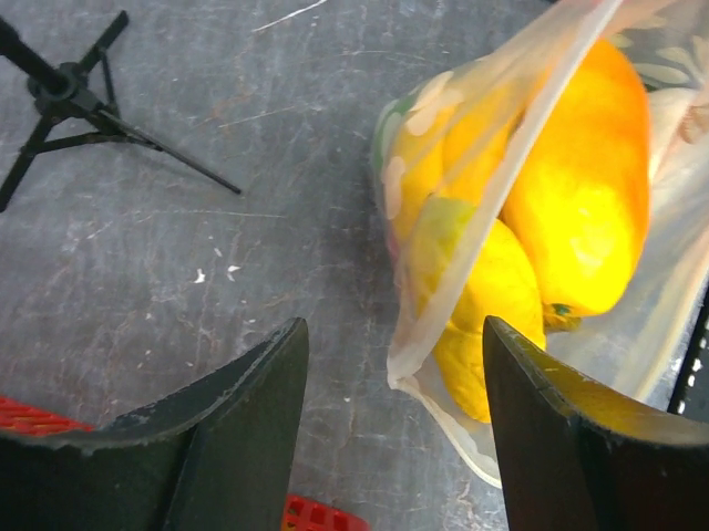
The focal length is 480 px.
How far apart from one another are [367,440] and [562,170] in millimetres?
237

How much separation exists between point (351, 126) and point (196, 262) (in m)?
0.16

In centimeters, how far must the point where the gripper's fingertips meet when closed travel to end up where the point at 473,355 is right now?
4.0

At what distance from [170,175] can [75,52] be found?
0.14 meters

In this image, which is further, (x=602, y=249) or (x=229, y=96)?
(x=229, y=96)

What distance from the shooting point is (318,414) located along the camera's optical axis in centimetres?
34.2

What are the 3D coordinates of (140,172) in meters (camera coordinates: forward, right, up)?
(0.389, -0.166, 0.073)

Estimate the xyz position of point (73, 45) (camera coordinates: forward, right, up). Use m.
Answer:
(0.416, -0.231, 0.182)

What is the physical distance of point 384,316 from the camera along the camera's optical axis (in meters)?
0.35

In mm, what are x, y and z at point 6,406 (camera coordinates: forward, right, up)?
(328, -223, -91)

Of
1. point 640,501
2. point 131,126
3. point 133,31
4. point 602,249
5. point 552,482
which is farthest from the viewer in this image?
point 133,31

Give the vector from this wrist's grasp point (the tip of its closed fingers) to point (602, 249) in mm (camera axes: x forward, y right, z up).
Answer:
(24, 81, 25)

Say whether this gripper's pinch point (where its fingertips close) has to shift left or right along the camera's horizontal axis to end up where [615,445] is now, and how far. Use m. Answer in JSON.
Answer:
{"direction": "right", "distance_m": 0.019}

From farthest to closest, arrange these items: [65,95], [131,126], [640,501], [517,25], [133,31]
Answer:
[133,31]
[517,25]
[131,126]
[65,95]
[640,501]

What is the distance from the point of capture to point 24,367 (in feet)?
1.20

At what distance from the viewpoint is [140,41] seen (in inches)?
16.22

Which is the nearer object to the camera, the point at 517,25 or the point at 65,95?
the point at 65,95

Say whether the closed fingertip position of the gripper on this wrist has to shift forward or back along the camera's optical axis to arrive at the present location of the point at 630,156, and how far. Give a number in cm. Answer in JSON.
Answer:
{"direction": "forward", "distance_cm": 2.5}

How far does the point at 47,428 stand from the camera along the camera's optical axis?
303mm

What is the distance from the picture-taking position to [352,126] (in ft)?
1.25

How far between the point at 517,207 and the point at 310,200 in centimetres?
21.9

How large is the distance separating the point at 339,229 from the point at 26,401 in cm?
25.4

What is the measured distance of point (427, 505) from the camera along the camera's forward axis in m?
0.32

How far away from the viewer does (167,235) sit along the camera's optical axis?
1.236 feet

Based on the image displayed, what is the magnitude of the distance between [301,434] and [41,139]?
27.7cm

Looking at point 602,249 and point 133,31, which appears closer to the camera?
point 602,249

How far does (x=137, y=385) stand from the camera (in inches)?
14.05
